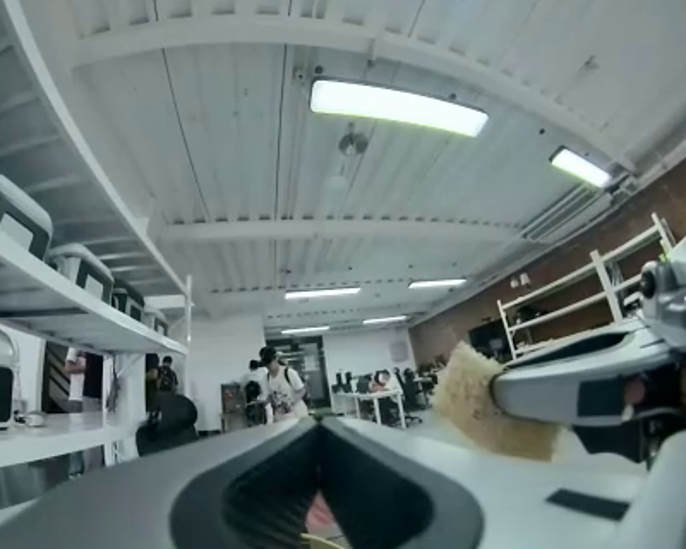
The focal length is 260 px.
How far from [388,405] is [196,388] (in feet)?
12.827

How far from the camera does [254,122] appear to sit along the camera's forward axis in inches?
67.79

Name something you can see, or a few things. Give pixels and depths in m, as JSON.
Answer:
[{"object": "sponge", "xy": [481, 400], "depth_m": 0.149}]

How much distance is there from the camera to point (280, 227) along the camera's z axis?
281.4 centimetres

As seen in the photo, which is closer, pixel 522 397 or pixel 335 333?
pixel 522 397

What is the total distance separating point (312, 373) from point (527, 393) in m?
5.750

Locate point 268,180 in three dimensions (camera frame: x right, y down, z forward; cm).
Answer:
(-68.8, -88.8, 230.3)

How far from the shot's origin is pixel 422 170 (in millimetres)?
2527

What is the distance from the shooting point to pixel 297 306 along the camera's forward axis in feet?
18.232

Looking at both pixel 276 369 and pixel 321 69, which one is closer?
pixel 321 69

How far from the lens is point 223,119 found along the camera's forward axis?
1.626 metres

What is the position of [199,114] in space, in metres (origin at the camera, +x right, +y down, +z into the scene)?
(-0.992, -1.165, 1.530)

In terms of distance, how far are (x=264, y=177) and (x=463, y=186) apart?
2188 mm

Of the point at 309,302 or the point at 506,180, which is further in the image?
the point at 309,302

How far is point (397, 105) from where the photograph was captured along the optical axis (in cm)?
140.0

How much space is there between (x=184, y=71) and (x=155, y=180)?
108.5 centimetres

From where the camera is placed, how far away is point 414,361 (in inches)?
242.26

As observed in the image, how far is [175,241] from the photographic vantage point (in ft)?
8.133
